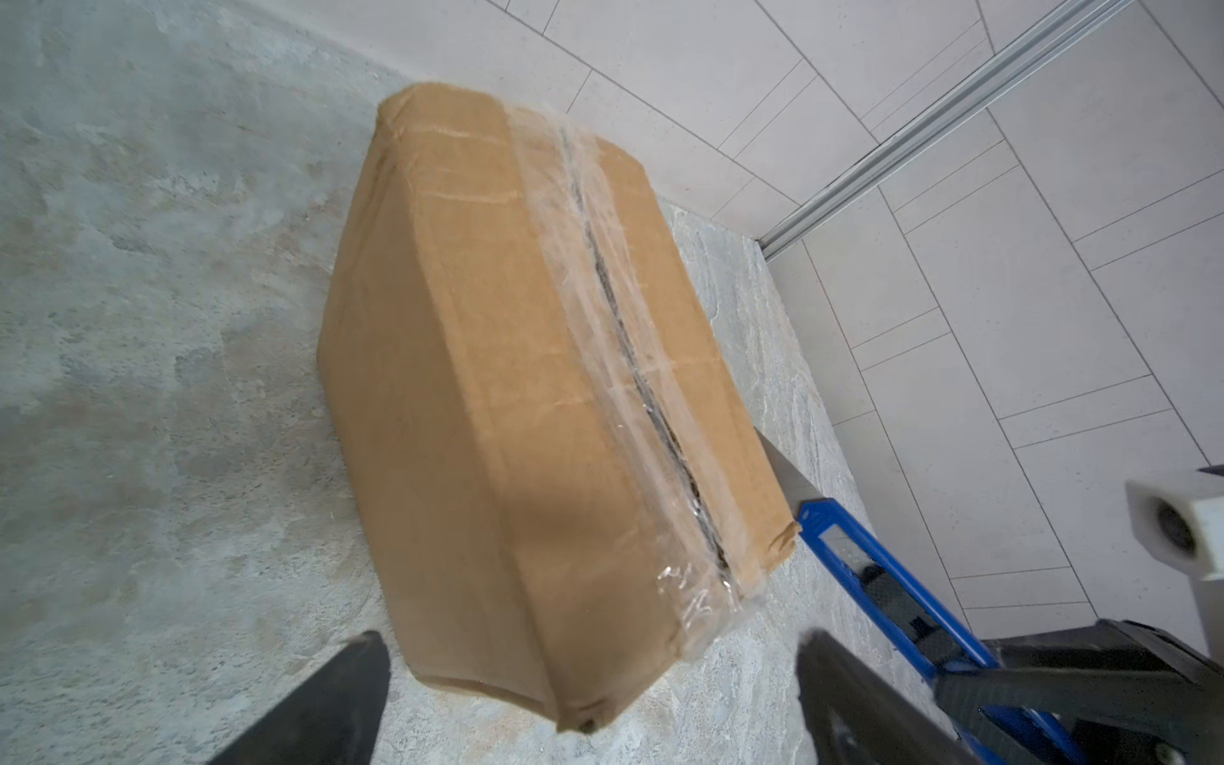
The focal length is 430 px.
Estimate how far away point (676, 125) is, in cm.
51.1
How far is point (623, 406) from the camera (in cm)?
13.2
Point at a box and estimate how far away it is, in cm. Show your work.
Location: (575, 516)
Edge pixels: (389, 99), (642, 690)
Size in pixels = sqrt((642 - 389)^2 + (690 - 99)^2) = 643 px
Real size: about 16.7 cm
Distance = focal length * real size / size in pixels = 430 * 16.7 / 643 = 11.2 cm
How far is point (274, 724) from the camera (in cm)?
6.7
